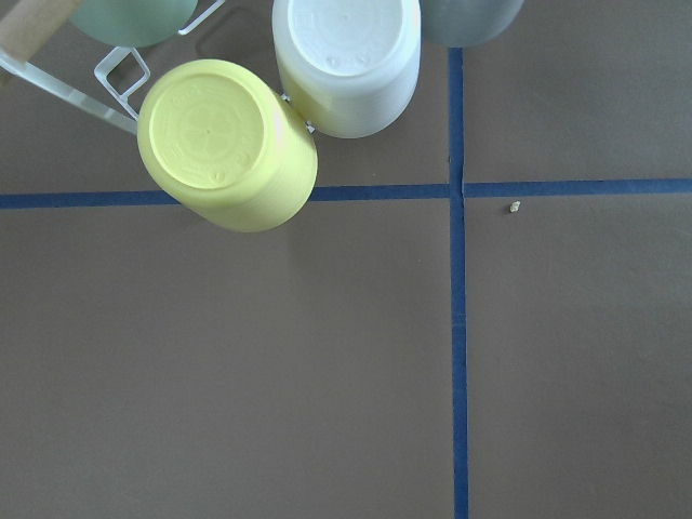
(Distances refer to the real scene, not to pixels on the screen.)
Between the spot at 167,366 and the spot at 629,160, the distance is 35.0 cm.
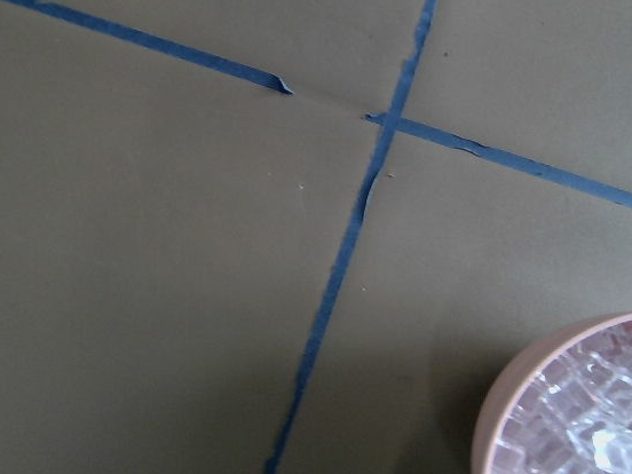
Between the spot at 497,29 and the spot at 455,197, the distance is 12.4 cm.
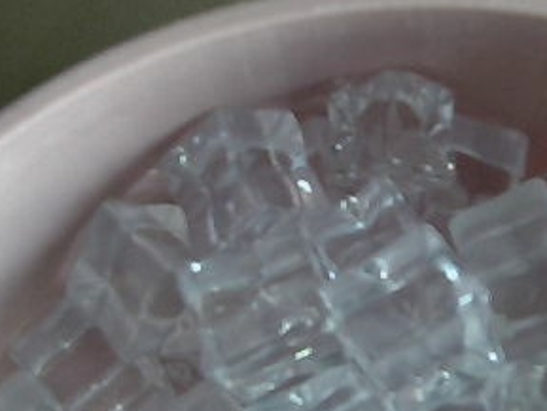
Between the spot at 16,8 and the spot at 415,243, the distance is 11.8 cm.
